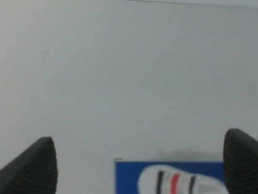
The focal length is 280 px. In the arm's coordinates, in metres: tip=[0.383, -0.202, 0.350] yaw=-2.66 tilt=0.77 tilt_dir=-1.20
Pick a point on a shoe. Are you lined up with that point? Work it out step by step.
Shoe: pixel (183, 182)
Spot straight below the gripper: (121, 184)
Error right in the picture: about 0.089 m
Error up in the picture: about -0.002 m
Picture right, in the arm's axes = (cos(yaw), sin(yaw)) = (cos(-2.66), sin(-2.66)) = (-0.886, -0.463)
Picture up, in the arm's axes = (-sin(yaw), cos(yaw)) = (0.463, -0.886)
Move = error right * picture right + error up * picture up = 0.089 * (-0.886, -0.463) + (-0.002) * (0.463, -0.886) = (-0.080, -0.039) m
Target = tip + move = (0.383, -0.202) + (-0.080, -0.039) = (0.303, -0.241) m
Distance to move = sqrt((-0.080)^2 + (-0.039)^2) = 0.089 m
Lined up (within 0.02 m)? 0.089 >= 0.02, so no
